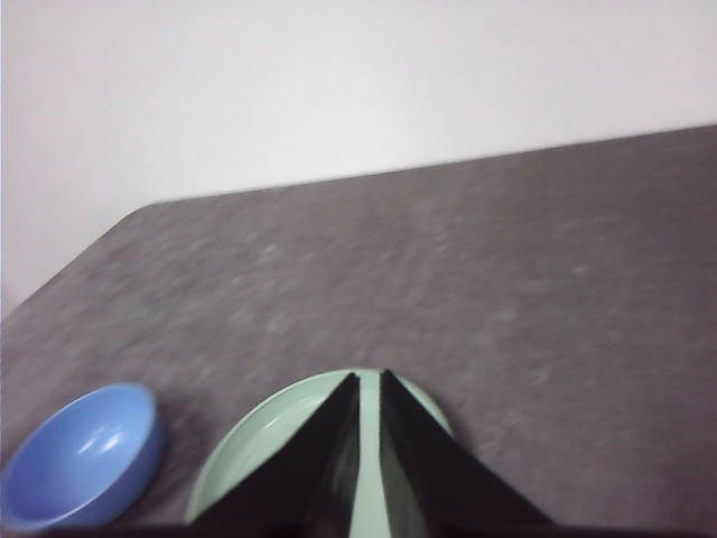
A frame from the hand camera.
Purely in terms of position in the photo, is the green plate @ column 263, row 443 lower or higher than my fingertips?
Lower
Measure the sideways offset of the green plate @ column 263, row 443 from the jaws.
Left: 8.7 centimetres
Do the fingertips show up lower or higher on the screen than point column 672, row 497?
Higher
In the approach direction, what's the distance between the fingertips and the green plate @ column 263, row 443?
23.7 centimetres
